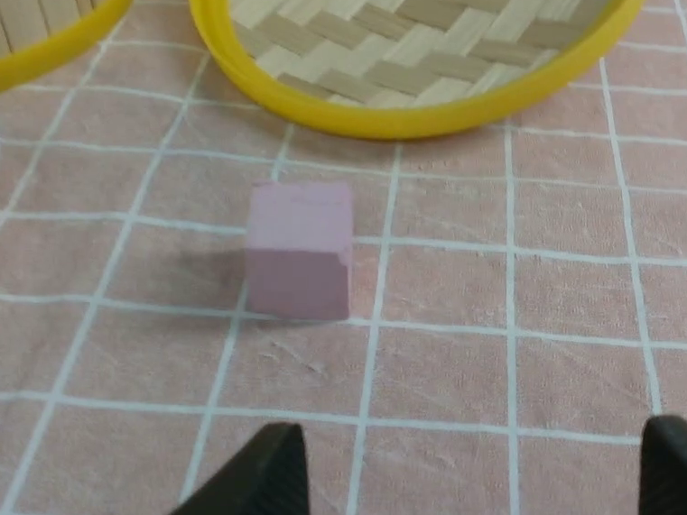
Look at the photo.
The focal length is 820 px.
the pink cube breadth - 3.3 cm
